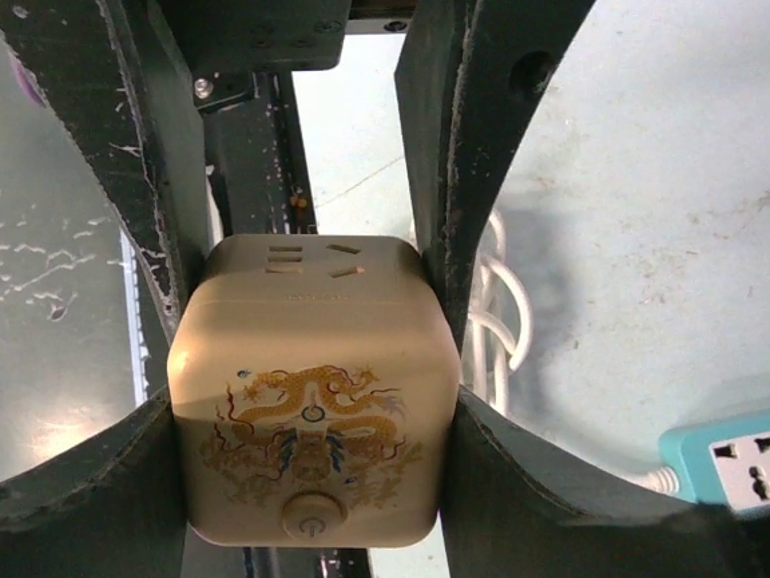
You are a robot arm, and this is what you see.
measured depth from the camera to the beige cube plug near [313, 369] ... 10.7 cm
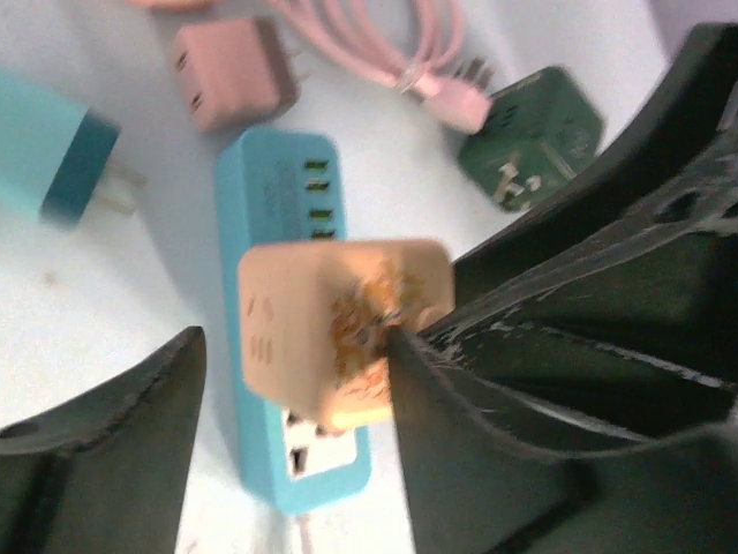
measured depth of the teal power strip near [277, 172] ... 20.9 cm
